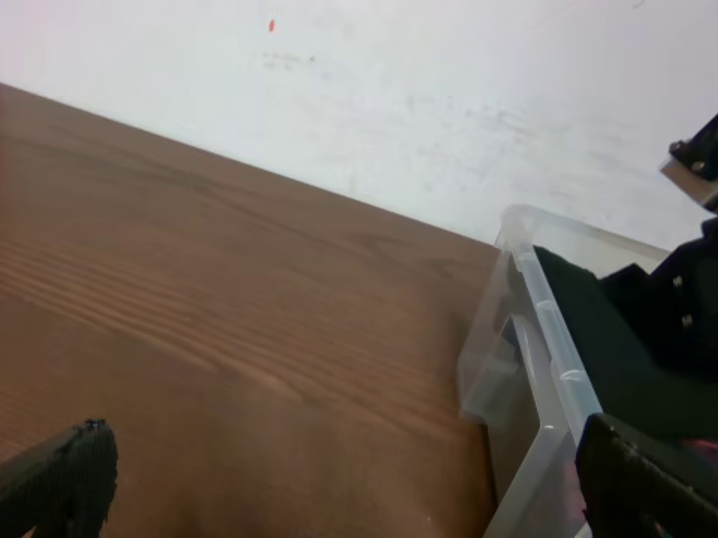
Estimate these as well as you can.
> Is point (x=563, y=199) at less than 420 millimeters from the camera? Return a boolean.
false
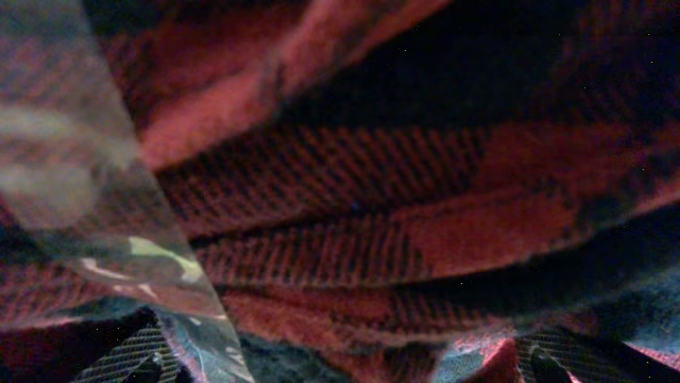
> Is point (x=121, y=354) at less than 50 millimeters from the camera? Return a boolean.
false
